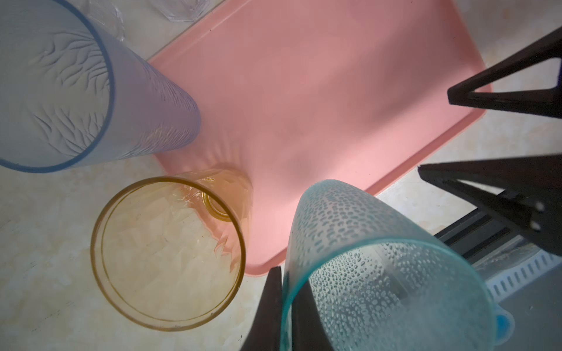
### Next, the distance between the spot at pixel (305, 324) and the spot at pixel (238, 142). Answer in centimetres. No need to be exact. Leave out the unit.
20

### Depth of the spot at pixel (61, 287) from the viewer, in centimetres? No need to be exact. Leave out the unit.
25

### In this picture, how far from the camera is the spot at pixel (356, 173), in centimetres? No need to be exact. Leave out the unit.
25

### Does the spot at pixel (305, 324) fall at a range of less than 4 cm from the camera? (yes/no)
no

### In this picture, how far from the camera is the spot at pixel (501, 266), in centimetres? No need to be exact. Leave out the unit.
27

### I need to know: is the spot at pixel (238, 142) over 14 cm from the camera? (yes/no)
yes

